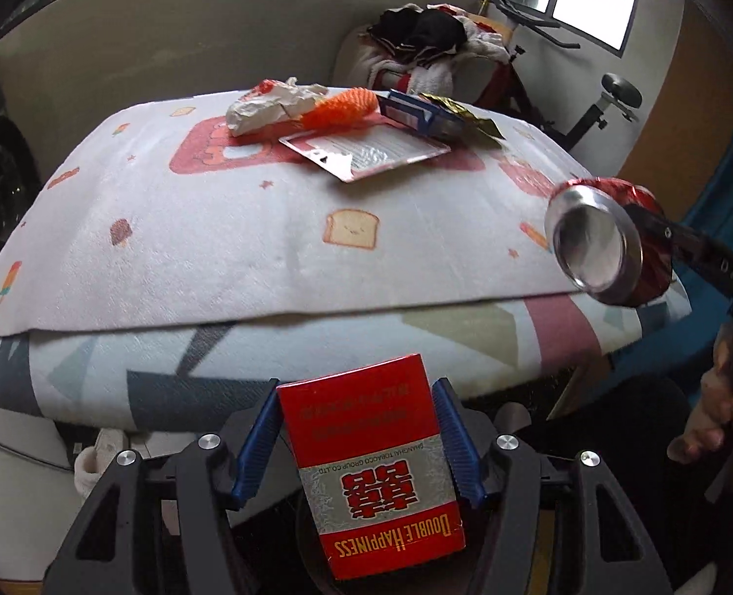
### What's the spatial distance between the table at pixel (162, 253) and the red cigarette pack at pixel (373, 464)? Use mm. Answer in JSON.
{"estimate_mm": 199}

### Work out how far the table at pixel (162, 253) is from the camera's viewpoint. Use mm. Answer in JSON.
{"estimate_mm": 183}

### The red cigarette pack at pixel (373, 464) vs pixel (408, 132), which is nearer the lens? Answer in JSON.
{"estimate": "red cigarette pack at pixel (373, 464)"}

